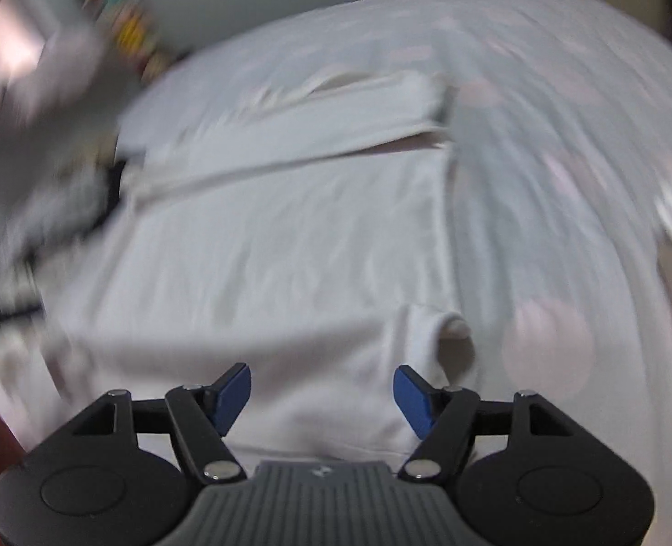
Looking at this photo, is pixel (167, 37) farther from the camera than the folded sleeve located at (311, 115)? yes
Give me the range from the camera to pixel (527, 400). 78 mm
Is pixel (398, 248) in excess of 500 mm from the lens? no
